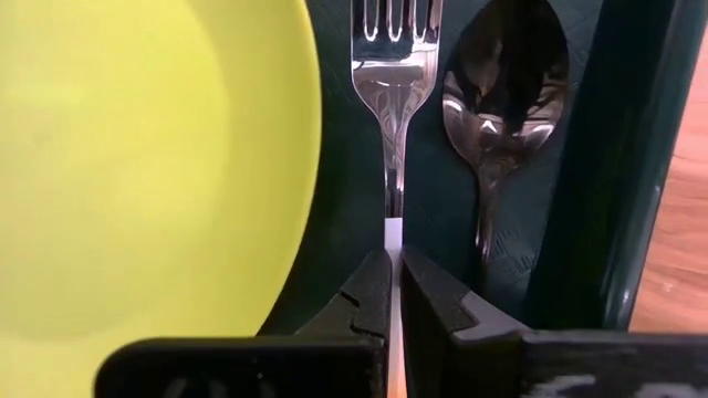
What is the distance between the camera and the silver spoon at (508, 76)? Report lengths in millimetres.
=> 117 millimetres
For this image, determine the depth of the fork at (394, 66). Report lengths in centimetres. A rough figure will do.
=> 10 centimetres
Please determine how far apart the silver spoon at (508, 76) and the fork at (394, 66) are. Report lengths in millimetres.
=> 43 millimetres
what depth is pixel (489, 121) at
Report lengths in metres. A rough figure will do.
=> 0.12 metres
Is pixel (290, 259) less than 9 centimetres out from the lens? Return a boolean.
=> false
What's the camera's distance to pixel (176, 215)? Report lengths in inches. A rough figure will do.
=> 6 inches
